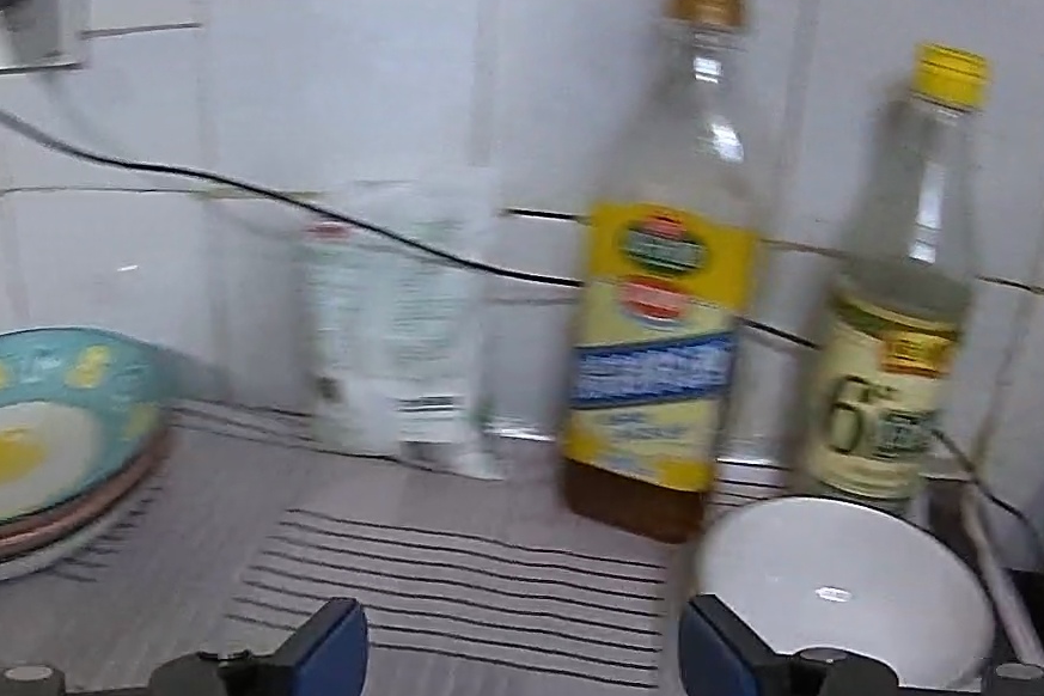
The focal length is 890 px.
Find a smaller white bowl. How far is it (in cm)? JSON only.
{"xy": [816, 572], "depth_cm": 37.0}
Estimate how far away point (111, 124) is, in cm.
45.2
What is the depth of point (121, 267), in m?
0.50
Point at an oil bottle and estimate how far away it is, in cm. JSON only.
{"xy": [669, 237], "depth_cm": 37.0}
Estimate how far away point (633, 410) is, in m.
0.41
